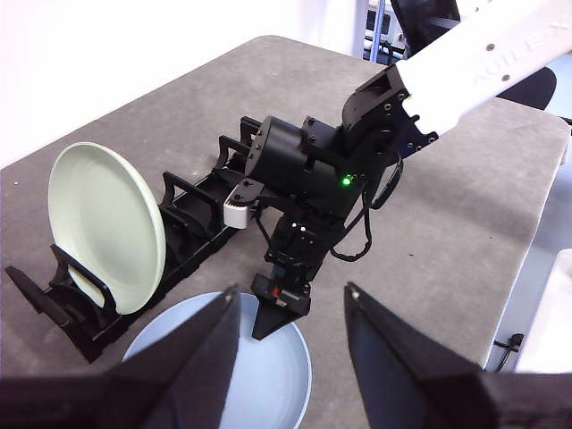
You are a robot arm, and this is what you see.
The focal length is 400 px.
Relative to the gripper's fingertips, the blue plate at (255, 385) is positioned 4.0 centimetres to the left, 25.0 centimetres down and 22.7 centimetres forward.
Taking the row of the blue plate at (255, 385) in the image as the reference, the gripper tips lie above it.
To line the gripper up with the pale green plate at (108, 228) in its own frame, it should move 21.9 centimetres to the left and 11.3 centimetres down.
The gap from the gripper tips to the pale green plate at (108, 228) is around 41.5 centimetres.
